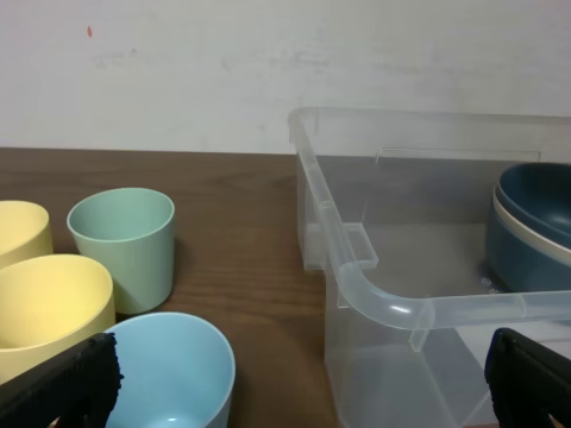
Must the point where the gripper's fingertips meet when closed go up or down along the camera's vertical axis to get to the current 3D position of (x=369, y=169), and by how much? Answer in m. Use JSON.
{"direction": "up", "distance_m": 0.080}

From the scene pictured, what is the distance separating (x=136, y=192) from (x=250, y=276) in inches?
5.01

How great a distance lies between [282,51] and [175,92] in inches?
6.33

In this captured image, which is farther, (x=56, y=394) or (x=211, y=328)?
(x=211, y=328)

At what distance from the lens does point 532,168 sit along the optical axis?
0.38m

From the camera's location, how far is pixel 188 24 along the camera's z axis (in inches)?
19.75

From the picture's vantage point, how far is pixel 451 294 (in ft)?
1.16

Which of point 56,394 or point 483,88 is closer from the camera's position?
point 56,394

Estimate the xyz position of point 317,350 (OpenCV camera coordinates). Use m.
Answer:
(0.025, 0.106, 0.299)

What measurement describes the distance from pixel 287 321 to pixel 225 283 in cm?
7.2

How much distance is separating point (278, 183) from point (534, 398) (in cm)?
46.3

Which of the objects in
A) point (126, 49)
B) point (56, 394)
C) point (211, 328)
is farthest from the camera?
point (126, 49)

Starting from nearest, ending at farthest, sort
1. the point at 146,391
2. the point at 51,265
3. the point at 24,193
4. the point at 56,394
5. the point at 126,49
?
the point at 56,394 → the point at 146,391 → the point at 51,265 → the point at 24,193 → the point at 126,49

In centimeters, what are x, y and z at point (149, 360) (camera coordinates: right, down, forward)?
(-7.6, 8.2, 21.6)

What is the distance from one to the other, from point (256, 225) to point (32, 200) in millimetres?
266

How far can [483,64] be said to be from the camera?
55.1 cm

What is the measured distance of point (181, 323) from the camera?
0.689 feet

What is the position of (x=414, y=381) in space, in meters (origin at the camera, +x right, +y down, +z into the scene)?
(0.063, 0.081, 0.185)

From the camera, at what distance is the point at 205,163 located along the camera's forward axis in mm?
572

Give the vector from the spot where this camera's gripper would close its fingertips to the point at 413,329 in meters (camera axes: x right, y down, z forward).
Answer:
(0.049, 0.012, 0.055)

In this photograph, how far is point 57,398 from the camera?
67 mm

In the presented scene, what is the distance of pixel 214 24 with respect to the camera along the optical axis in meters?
0.50

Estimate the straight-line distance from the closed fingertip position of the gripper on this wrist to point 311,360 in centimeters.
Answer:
21.1

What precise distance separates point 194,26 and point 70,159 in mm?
257

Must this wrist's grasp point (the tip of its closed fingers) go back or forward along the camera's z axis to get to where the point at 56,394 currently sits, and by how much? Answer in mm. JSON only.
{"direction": "back", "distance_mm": 27}

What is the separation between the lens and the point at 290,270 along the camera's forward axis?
14.88 inches
